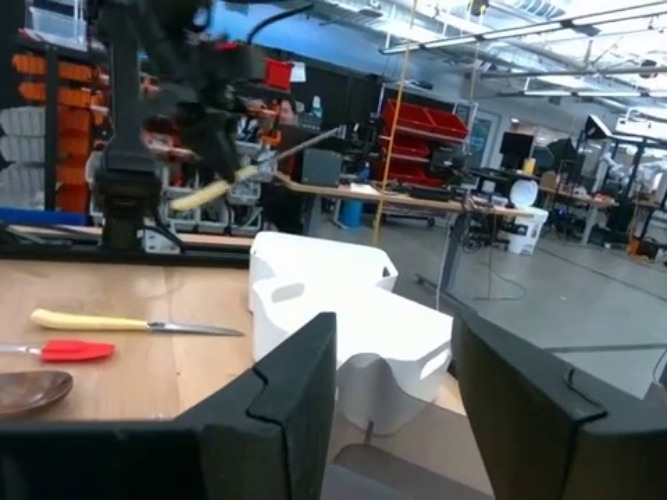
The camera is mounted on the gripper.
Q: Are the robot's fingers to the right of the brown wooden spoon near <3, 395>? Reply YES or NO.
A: YES
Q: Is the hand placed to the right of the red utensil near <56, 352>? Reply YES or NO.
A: YES
